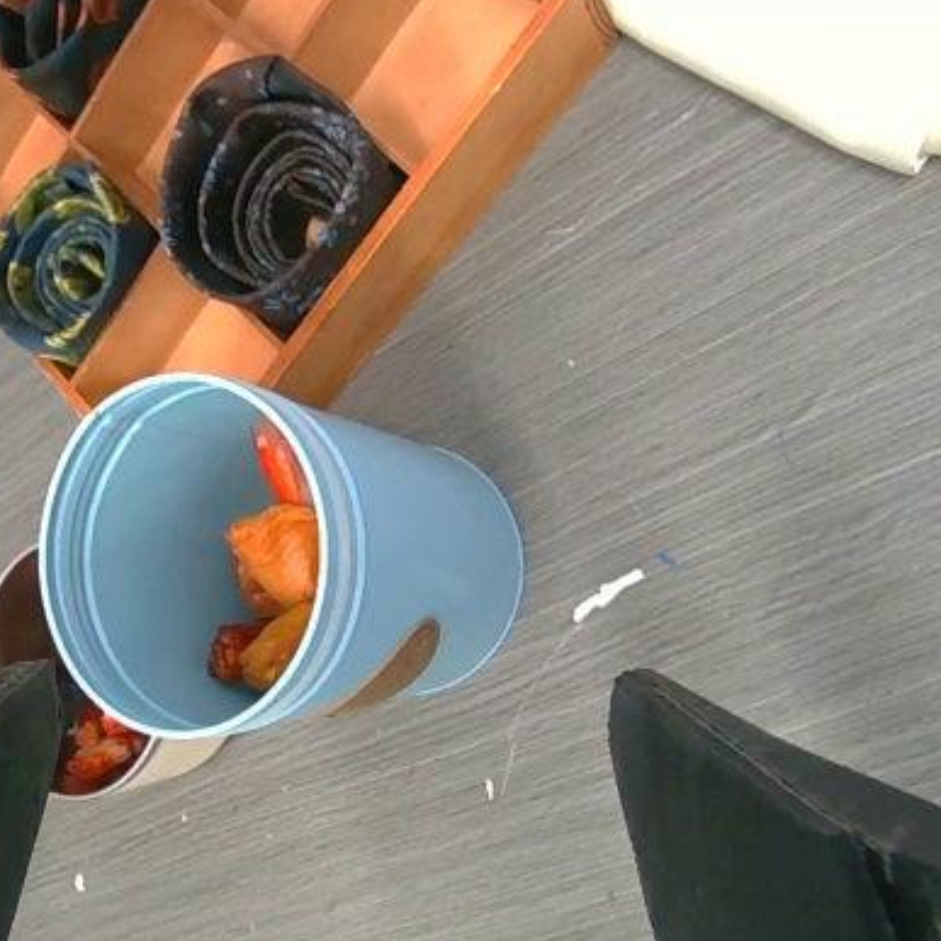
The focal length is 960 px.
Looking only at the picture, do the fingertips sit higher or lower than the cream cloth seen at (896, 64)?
Lower.
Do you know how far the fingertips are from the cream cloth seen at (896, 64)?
30.0 cm.
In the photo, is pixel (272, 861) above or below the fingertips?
Below.
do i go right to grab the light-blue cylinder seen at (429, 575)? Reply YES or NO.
YES.
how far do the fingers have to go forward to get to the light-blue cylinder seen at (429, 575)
11.0 cm.
